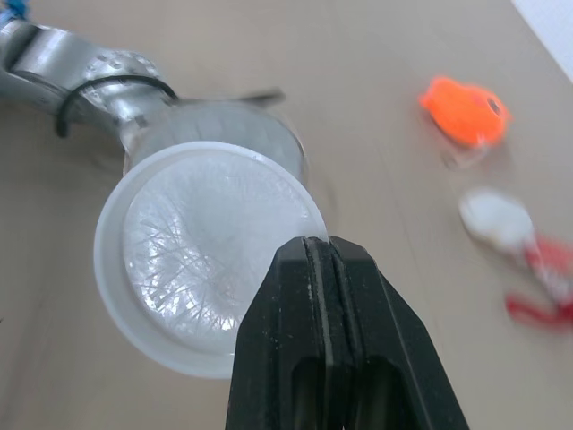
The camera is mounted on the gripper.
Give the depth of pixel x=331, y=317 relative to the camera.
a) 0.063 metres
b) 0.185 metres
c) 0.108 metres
a) 0.063 metres
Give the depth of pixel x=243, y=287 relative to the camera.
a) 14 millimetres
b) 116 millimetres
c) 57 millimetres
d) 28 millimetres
b) 116 millimetres
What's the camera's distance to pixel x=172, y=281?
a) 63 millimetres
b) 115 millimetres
b) 115 millimetres
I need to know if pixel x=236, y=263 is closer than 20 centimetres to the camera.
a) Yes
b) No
a) Yes
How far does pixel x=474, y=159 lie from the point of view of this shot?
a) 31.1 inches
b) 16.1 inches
b) 16.1 inches
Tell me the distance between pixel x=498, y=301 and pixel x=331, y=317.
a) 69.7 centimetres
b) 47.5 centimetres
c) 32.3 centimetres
c) 32.3 centimetres
